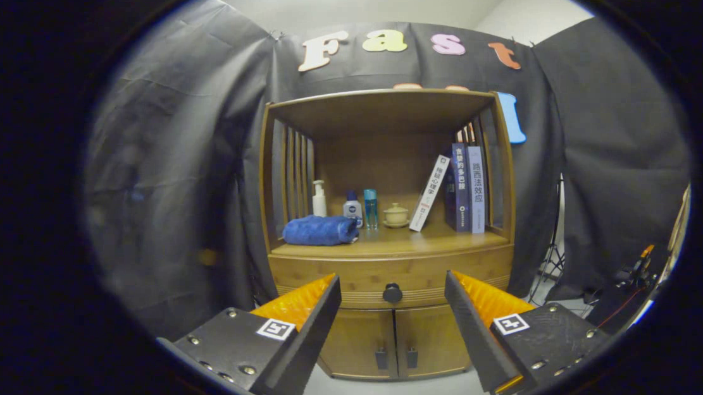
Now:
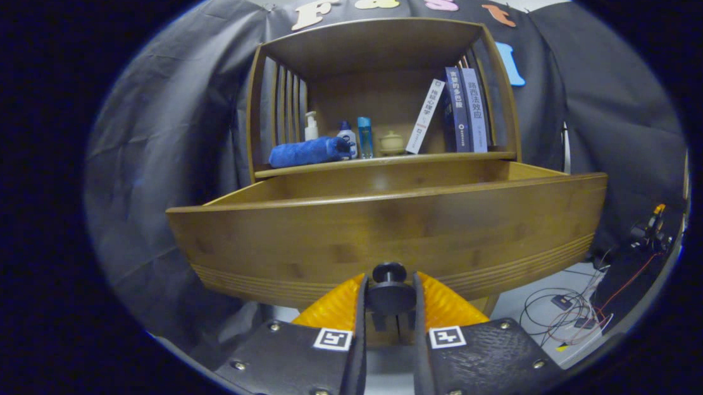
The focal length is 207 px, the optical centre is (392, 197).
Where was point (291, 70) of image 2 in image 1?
[298, 131]
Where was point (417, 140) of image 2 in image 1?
[420, 219]
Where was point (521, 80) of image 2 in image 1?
[521, 136]
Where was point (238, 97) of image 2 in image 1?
[244, 145]
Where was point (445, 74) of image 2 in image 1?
[451, 150]
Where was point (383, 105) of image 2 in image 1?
[389, 171]
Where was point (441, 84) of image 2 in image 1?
[446, 161]
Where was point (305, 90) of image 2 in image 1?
[312, 150]
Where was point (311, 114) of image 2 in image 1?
[318, 183]
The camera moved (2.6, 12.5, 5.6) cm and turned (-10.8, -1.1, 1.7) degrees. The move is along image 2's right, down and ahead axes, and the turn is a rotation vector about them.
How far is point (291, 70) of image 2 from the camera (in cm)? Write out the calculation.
Same point in image 1: (298, 131)
Lens distortion: too large to triangulate
Depth ≈ 46.7 cm
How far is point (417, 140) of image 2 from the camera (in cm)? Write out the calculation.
Same point in image 1: (420, 219)
Lens distortion: too large to triangulate
Depth ≈ 52.3 cm
